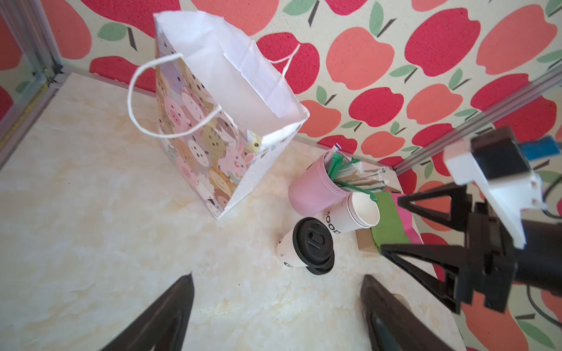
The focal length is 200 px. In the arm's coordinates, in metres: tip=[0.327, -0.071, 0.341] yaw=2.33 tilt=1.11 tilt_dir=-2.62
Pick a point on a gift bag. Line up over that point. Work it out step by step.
Gift bag: pixel (202, 95)
Where the gripper would land: (194, 305)
Error right in the image ≈ -0.060 m (as if seen from straight overhead; perspective puts the point's pixel right of the landing spot)
Error up in the image ≈ 0.198 m
Image right, in the arm's axes = (cos(yaw), sin(yaw)) = (cos(2.33), sin(2.33)) = (-0.688, 0.725)
Image up, in the arm's axes = (-sin(yaw), cos(yaw)) = (-0.725, -0.688)
Move = error right * image right + error up * image up = -0.060 * (-0.688, 0.725) + 0.198 * (-0.725, -0.688) = (-0.102, -0.180) m
Target = tip + move = (0.327, -0.071) + (-0.102, -0.180) = (0.225, -0.251) m
Distance to move = sqrt((-0.102)^2 + (-0.180)^2) = 0.207 m
Lined up to begin with (within 0.02 m)? 0.207 >= 0.02, so no
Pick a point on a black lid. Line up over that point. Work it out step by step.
Black lid: pixel (313, 242)
Where the gripper would land: (194, 305)
Error right in the image ≈ 0.179 m
Error up in the image ≈ 0.090 m
Image right, in the arm's axes = (cos(yaw), sin(yaw)) = (cos(2.33), sin(2.33)) = (-0.688, 0.725)
Image up, in the arm's axes = (-sin(yaw), cos(yaw)) = (-0.725, -0.688)
Move = error right * image right + error up * image up = 0.179 * (-0.688, 0.725) + 0.090 * (-0.725, -0.688) = (-0.188, 0.068) m
Target = tip + move = (0.327, -0.071) + (-0.188, 0.068) = (0.139, -0.003) m
Distance to move = sqrt((-0.188)^2 + 0.068^2) = 0.200 m
Lined up to begin with (within 0.02 m)? 0.200 >= 0.02, so no
